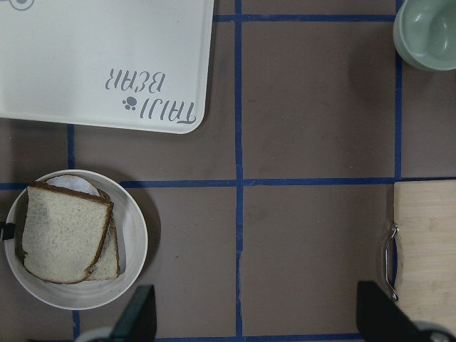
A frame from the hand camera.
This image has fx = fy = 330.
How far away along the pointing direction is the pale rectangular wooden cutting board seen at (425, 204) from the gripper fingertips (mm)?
321 mm.

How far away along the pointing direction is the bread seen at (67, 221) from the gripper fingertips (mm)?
288 mm.

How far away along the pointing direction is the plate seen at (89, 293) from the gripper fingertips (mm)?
304 mm.

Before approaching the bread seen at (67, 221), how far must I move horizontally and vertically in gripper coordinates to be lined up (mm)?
234 mm left; 43 mm down.

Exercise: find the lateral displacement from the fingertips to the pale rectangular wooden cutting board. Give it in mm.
271 mm right.

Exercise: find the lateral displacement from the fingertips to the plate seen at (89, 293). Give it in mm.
216 mm left.

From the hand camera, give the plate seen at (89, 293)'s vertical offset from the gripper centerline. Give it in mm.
155 mm down.

